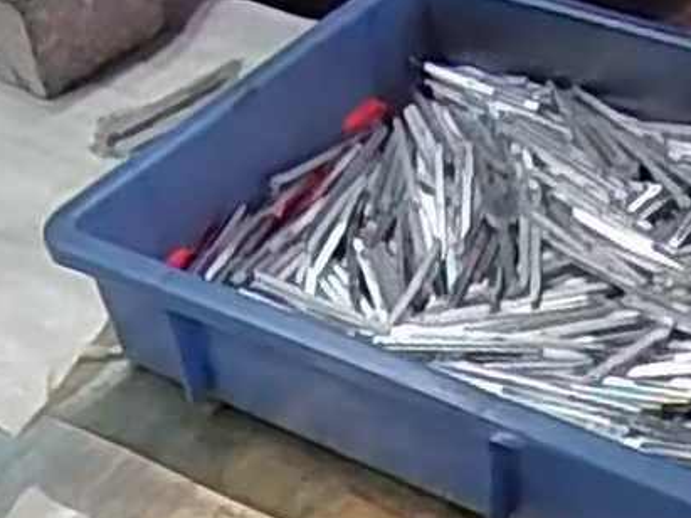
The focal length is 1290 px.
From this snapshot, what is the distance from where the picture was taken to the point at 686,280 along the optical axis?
53.2cm

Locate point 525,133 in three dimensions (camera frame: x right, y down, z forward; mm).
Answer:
(90, -62, 642)

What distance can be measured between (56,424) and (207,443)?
0.216 ft

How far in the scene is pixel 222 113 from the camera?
0.600m

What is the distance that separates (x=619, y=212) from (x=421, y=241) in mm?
93

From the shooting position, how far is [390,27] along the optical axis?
0.679 meters

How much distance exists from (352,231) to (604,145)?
5.11 inches

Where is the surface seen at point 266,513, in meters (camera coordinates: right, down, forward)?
(-0.031, 0.101, 0.507)

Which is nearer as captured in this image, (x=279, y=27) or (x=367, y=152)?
(x=367, y=152)

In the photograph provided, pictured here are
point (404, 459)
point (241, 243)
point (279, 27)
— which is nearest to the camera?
point (404, 459)

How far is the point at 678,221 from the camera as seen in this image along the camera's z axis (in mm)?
569

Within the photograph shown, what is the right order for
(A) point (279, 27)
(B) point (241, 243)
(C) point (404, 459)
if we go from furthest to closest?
(A) point (279, 27)
(B) point (241, 243)
(C) point (404, 459)

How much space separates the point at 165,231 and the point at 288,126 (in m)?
0.098

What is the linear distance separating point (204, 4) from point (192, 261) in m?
0.258

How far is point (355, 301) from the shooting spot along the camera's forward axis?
22.90 inches

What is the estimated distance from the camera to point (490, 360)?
20.18 inches

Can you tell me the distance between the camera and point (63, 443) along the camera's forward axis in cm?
54.9

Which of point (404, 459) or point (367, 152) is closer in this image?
point (404, 459)

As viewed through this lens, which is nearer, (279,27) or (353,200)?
(353,200)

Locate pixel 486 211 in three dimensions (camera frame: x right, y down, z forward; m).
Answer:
(0.066, -0.022, 0.604)

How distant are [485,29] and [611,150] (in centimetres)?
10.6

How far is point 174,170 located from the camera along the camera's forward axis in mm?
579

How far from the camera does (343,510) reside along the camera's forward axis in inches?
19.84
